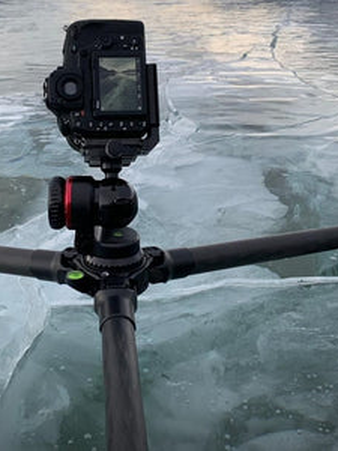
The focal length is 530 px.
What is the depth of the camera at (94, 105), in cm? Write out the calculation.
Edge pixels: (103, 19), (104, 171)
Actual size ≈ 18.9 cm
Size in the image = sqrt((104 - 103)^2 + (171 - 19)^2) = 152 px
Distance = focal length * actual size / size in the image = 530 * 18.9 / 152 = 65.9 cm
